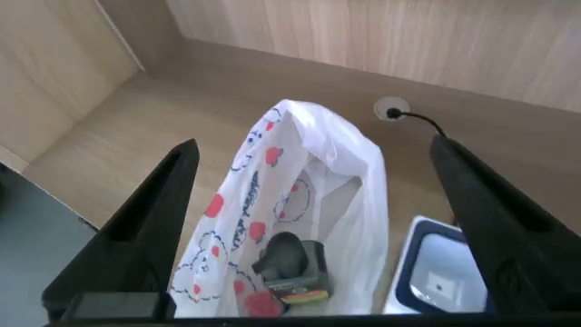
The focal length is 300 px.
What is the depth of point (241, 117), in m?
0.545
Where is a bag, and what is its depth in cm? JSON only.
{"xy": [303, 187], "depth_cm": 42.6}
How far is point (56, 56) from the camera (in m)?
0.560
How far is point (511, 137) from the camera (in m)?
0.424
